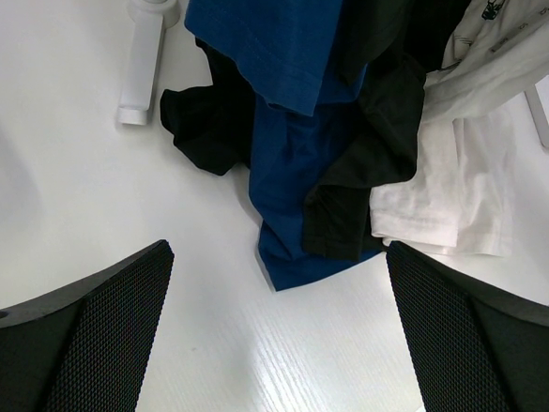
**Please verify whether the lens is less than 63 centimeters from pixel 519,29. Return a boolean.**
True

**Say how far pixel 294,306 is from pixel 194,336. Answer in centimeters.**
9.1

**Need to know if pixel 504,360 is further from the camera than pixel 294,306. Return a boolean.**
False

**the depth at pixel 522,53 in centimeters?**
28.3

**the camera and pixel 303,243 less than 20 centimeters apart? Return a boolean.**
False

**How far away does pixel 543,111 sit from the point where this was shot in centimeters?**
50.1

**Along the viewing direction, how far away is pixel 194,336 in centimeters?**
30.8

